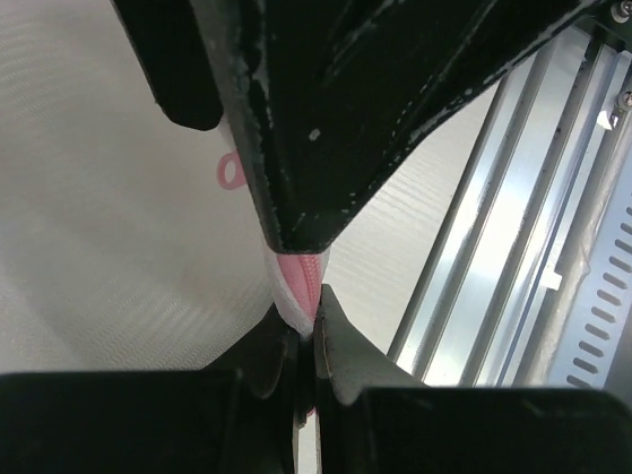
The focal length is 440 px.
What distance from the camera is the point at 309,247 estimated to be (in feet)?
0.246

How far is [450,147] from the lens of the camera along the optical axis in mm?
254

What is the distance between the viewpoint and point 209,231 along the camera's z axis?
0.222 metres

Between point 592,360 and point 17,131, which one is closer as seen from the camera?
point 17,131

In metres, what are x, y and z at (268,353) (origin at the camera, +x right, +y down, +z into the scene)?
(-0.009, 0.023, 0.087)

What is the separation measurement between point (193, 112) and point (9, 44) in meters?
0.173

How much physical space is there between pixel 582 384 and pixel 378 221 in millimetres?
158

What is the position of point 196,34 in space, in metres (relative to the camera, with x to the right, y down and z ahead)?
(-0.025, -0.042, 0.091)

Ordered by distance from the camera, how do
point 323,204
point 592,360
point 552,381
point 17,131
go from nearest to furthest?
point 552,381, point 323,204, point 17,131, point 592,360

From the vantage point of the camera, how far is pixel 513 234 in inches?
10.17

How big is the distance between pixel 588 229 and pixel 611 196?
27 millimetres

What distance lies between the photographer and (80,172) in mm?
213

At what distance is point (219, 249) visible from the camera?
0.732ft

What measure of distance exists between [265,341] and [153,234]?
14.4 cm

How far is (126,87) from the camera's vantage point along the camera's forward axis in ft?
0.718

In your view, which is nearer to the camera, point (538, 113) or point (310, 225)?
point (310, 225)

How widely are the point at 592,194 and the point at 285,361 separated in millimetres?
259

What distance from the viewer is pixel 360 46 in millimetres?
48

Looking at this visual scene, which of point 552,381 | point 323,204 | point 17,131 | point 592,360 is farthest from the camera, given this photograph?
point 592,360

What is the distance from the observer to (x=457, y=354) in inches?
9.68

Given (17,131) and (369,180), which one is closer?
(369,180)

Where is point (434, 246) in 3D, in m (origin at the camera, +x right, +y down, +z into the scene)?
(0.066, 0.005, 0.248)

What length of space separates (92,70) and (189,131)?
0.187 feet
